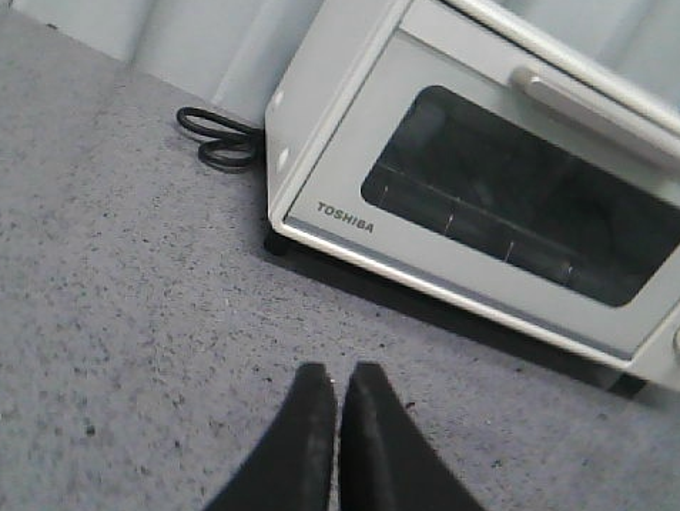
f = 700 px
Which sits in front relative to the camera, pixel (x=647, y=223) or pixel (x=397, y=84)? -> Pixel (x=397, y=84) is nearer.
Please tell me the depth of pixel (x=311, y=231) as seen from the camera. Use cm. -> The camera is 44.4 centimeters from pixel (x=311, y=231).
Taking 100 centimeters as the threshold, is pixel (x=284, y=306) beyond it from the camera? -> no
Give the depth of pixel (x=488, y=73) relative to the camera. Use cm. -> About 39.7 centimeters from the camera.
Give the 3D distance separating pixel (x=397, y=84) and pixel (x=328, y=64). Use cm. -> The distance is about 6.9 centimeters.
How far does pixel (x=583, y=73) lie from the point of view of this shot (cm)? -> Depth: 40.2 centimeters.
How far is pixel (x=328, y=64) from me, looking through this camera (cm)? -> I'd say 44.8 centimeters.
